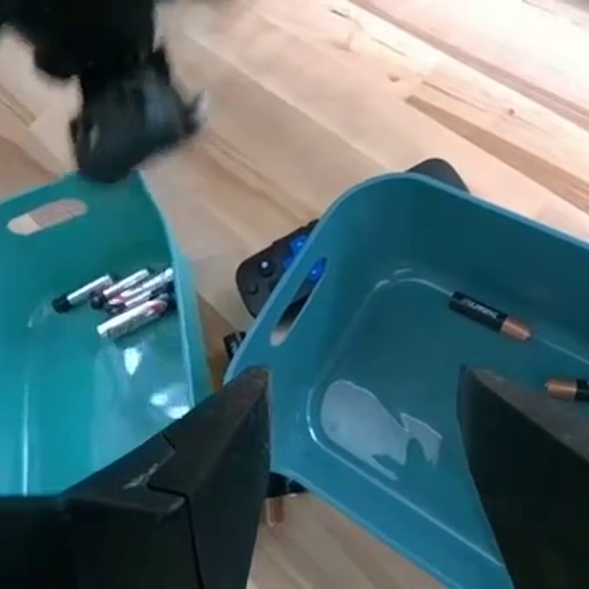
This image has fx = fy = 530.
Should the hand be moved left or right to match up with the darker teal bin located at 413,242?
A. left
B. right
B
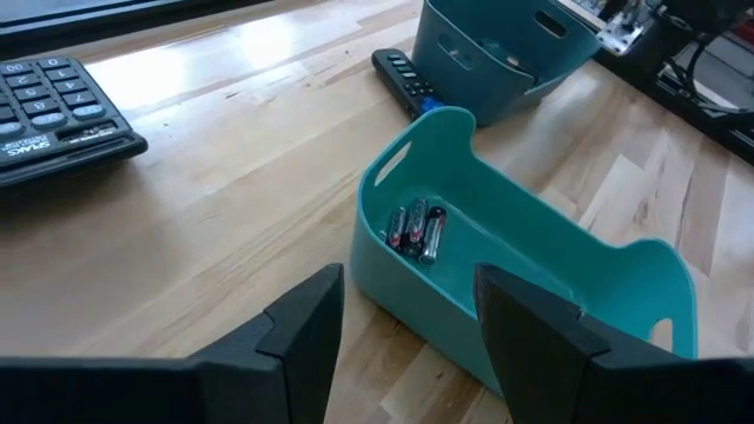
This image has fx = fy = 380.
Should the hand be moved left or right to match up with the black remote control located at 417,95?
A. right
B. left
A
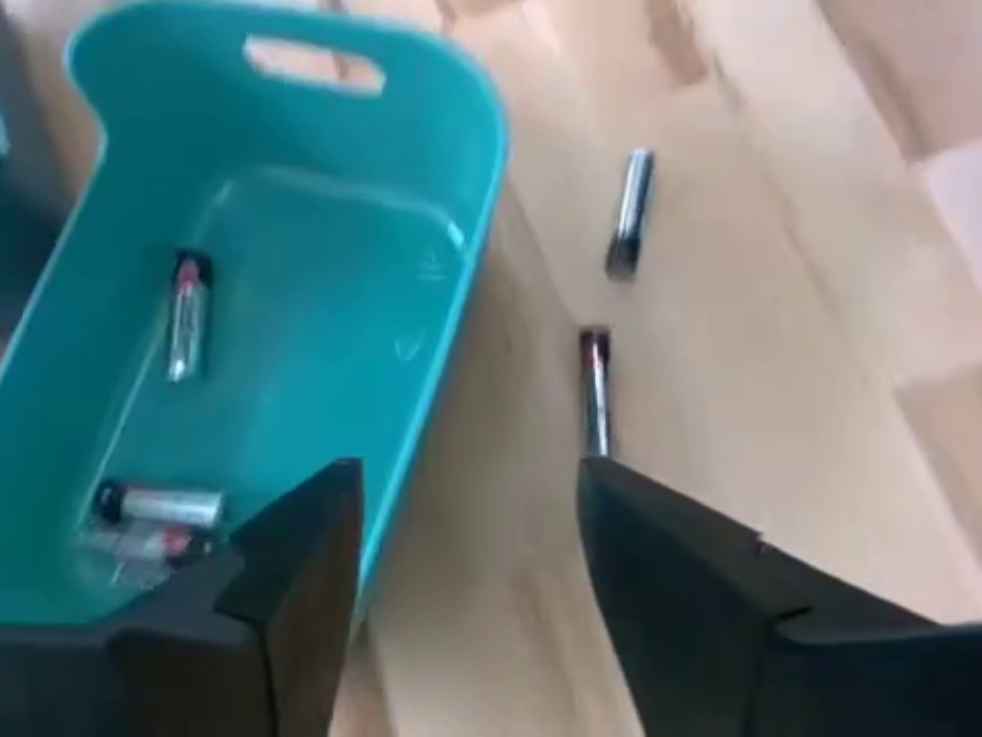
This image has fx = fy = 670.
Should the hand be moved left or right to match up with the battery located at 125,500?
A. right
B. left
B
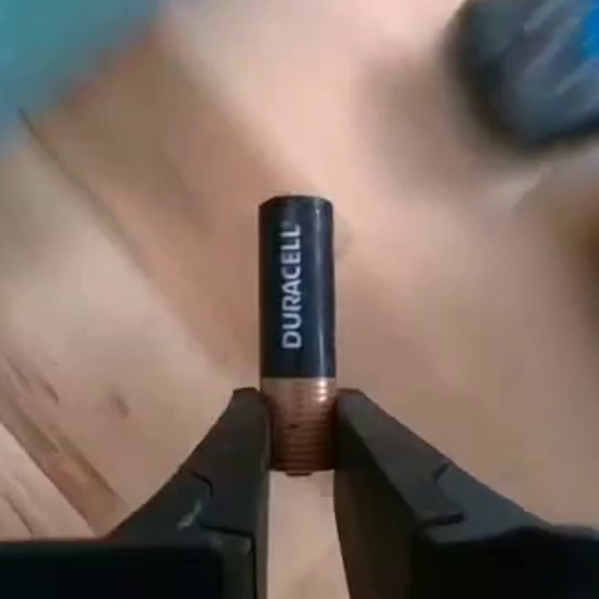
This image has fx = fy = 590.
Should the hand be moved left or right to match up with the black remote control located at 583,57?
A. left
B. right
B
